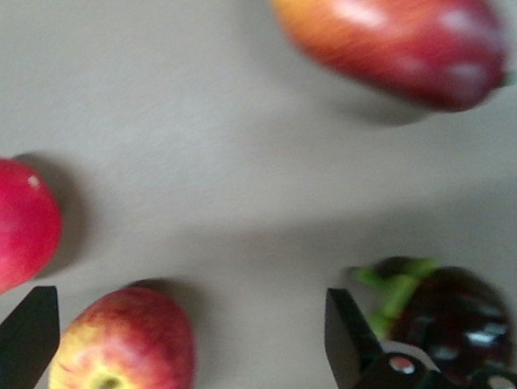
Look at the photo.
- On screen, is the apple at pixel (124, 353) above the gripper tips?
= no
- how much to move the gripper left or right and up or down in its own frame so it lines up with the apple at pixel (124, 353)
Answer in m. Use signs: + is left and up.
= [0.033, -0.036]
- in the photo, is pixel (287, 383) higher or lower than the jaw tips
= lower
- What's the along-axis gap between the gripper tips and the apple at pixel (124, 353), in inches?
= 1.4
